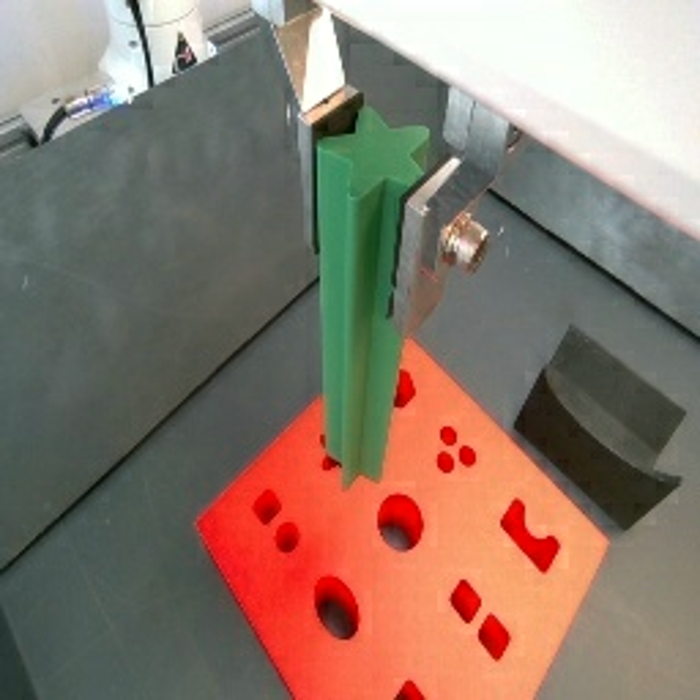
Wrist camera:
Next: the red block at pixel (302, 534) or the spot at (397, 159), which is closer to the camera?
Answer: the spot at (397, 159)
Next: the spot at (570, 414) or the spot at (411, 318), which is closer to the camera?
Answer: the spot at (411, 318)
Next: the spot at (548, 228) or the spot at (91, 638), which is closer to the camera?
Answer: the spot at (91, 638)
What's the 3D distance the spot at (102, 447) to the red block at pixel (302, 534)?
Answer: 7.9 in
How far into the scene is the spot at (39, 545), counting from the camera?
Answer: 14.3 in
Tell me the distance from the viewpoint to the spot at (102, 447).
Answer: 15.2 in
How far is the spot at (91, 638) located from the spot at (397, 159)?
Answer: 14.2 in
